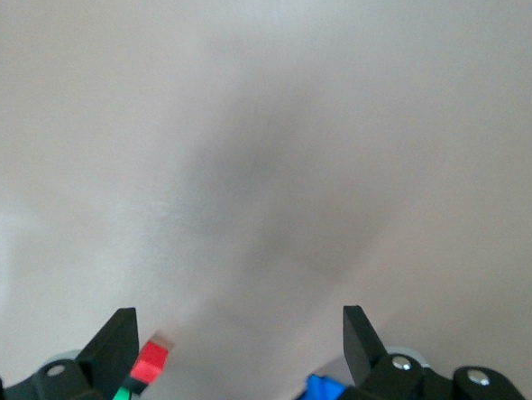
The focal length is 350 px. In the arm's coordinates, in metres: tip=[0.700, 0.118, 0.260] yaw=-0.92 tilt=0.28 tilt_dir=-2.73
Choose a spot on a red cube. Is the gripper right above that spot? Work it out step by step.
Red cube: at (153, 360)
Going straight down, the gripper lands at: (267, 149)
Offset right in the picture ≈ -0.167 m
Offset up in the picture ≈ -0.312 m
Picture right, in the arm's axes = (cos(yaw), sin(yaw)) = (cos(-0.92), sin(-0.92)) = (0.606, -0.796)
Picture up, in the arm's axes = (-sin(yaw), cos(yaw)) = (0.796, 0.606)
Move = offset right * picture right + offset up * picture up = -0.167 * (0.606, -0.796) + (-0.312) * (0.796, 0.606) = (-0.350, -0.056) m
Goal = tip + move = (0.700, 0.118) + (-0.350, -0.056) = (0.350, 0.062) m
Distance to move = sqrt((-0.350)^2 + (-0.056)^2) = 0.354 m
Lined up (within 0.02 m)? 0.354 >= 0.02, so no
